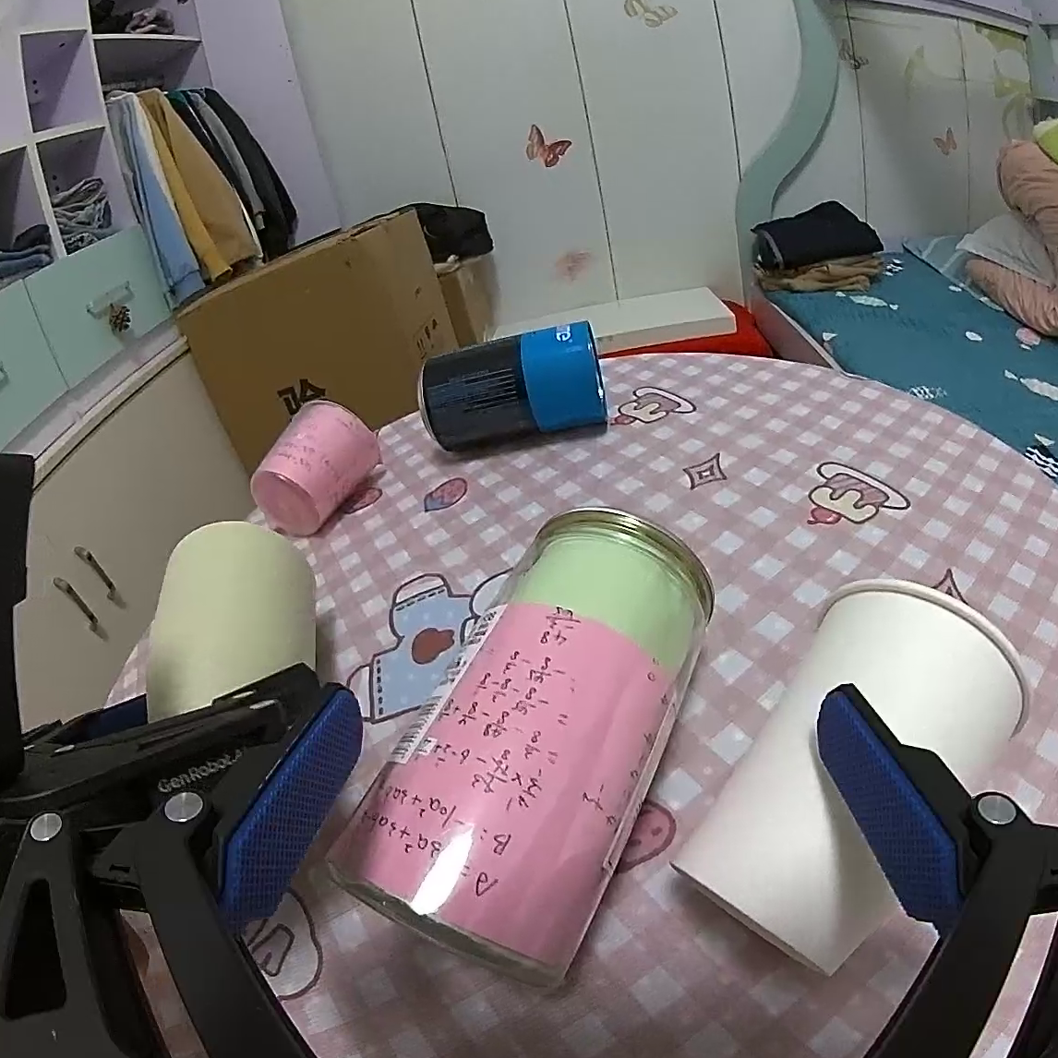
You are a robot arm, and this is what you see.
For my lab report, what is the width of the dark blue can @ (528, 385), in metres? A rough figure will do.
~0.06 m
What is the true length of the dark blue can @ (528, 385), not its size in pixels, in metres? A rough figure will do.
~0.11 m
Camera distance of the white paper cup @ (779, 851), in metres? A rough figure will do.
~0.10 m
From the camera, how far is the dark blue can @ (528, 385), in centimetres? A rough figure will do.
~32 cm
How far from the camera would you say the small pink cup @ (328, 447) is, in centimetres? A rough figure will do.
~32 cm
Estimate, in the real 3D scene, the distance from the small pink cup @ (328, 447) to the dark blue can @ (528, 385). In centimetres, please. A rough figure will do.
~13 cm
